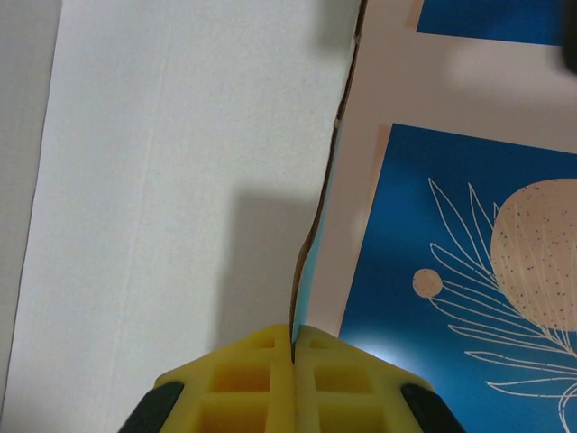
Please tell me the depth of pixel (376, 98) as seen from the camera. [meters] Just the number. 0.471
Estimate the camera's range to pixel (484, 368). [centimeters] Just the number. 41.5
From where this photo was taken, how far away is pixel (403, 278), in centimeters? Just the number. 44.6
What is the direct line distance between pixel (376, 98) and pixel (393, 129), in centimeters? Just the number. 4.8
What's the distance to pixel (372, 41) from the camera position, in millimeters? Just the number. 477
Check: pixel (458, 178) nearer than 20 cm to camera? no
